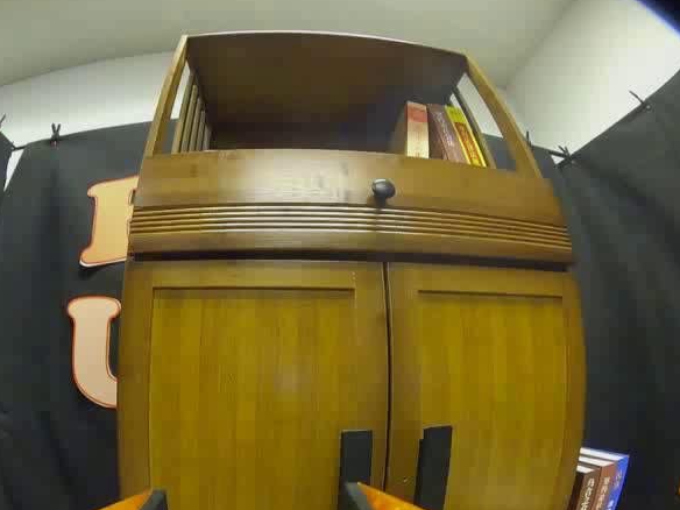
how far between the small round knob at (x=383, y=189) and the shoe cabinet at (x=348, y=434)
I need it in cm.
Around 29.8 cm.
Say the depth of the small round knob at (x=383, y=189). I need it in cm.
Around 42.7 cm.
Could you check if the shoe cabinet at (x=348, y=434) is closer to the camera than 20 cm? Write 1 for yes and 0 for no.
0
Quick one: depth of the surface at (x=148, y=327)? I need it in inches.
Around 13.0 in.
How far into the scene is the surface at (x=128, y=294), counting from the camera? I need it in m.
Around 0.342 m.
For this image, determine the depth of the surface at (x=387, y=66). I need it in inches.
Around 29.2 in.
